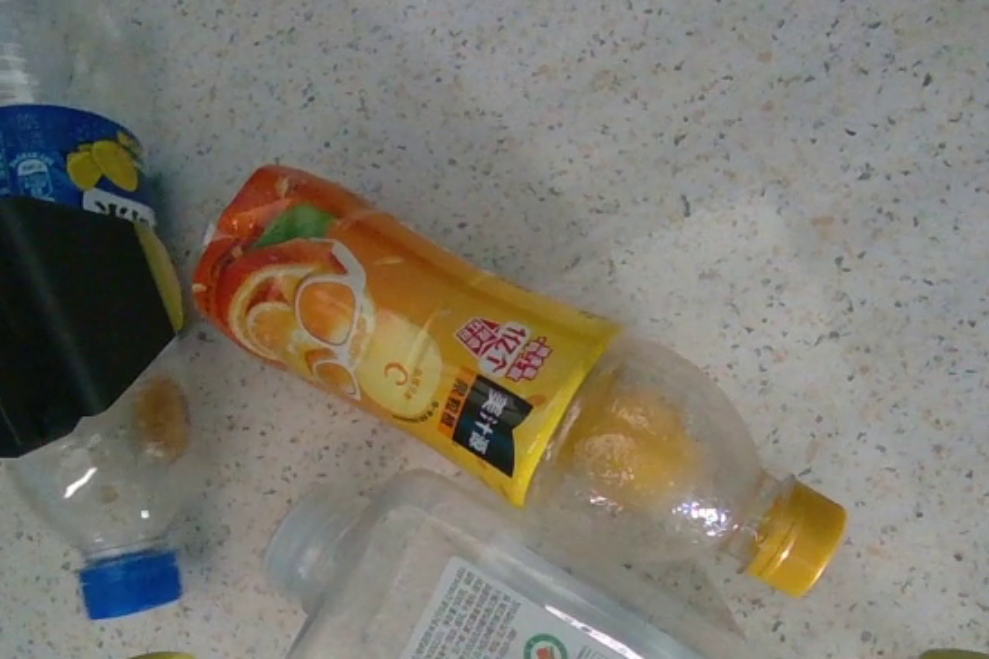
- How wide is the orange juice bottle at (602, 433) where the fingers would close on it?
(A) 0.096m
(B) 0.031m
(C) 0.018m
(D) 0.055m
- (D) 0.055m
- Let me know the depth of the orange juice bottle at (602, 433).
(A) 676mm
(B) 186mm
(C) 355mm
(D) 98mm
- (B) 186mm
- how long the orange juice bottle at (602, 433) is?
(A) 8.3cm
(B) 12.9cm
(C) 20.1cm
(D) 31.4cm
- (C) 20.1cm
